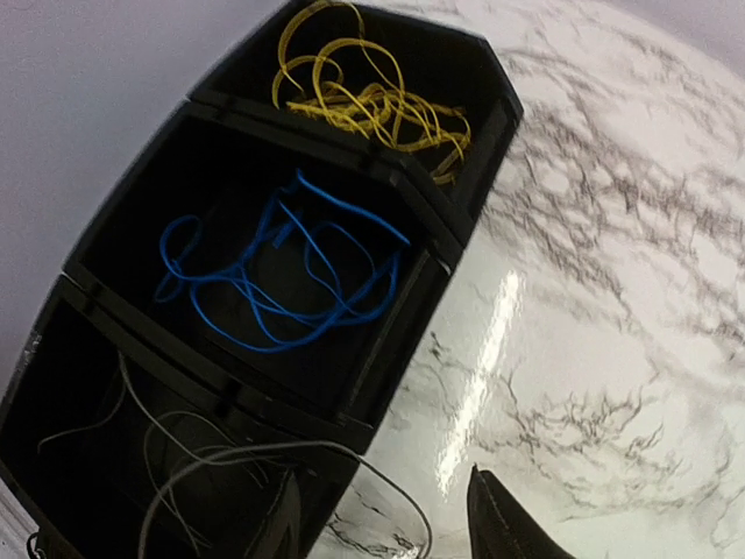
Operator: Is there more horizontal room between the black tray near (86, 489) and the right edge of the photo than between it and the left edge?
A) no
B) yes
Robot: B) yes
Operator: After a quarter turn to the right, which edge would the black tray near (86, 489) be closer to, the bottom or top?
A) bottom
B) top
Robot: B) top
